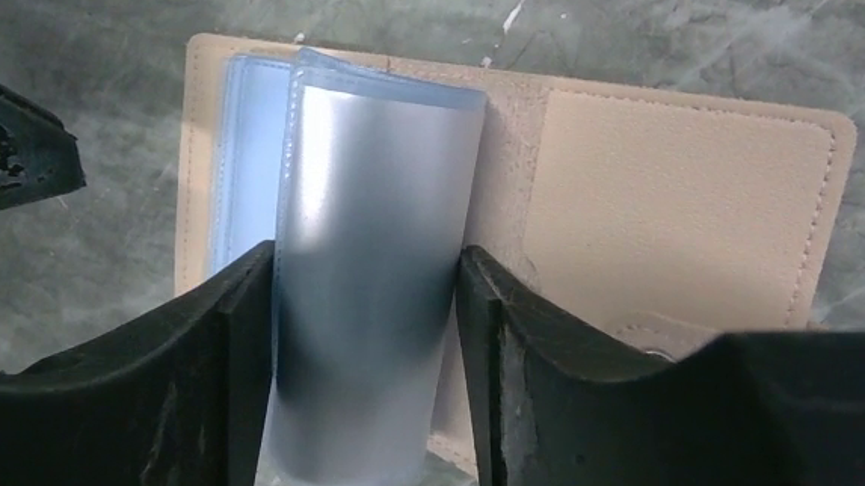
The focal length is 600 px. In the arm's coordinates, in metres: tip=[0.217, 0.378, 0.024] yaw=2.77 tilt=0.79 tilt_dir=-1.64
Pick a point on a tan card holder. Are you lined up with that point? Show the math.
Tan card holder: at (671, 189)
Spot straight below the gripper: (380, 251)
Gap right in the image ≈ 0.069 m
Gap up in the image ≈ 0.016 m
Image right, in the arm's axes = (cos(yaw), sin(yaw)) = (cos(2.77), sin(2.77)) = (-0.932, 0.363)
Image up, in the arm's axes = (-sin(yaw), cos(yaw)) = (-0.363, -0.932)
Move = gap right × image right + gap up × image up = 0.069 × (-0.932, 0.363) + 0.016 × (-0.363, -0.932) = (-0.070, 0.010) m
Target = tip + move = (0.217, 0.378) + (-0.070, 0.010) = (0.147, 0.388) m
Distance to move = √((-0.070)² + 0.010²) = 0.071 m
Lined up (within 0.02 m)? 0.071 ≥ 0.02, so no
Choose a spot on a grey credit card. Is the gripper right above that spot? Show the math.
Grey credit card: at (375, 174)
Spot straight below the gripper: (380, 251)
Gap right in the image ≈ 0.008 m
Gap up in the image ≈ 0.024 m
Image right, in the arm's axes = (cos(yaw), sin(yaw)) = (cos(2.77), sin(2.77)) = (-0.932, 0.363)
Image up, in the arm's axes = (-sin(yaw), cos(yaw)) = (-0.363, -0.932)
Move = gap right × image right + gap up × image up = 0.008 × (-0.932, 0.363) + 0.024 × (-0.363, -0.932) = (-0.016, -0.019) m
Target = tip + move = (0.217, 0.378) + (-0.016, -0.019) = (0.201, 0.359) m
Distance to move = √((-0.016)² + (-0.019)²) = 0.025 m
Lined up (within 0.02 m)? 0.025 ≥ 0.02, so no
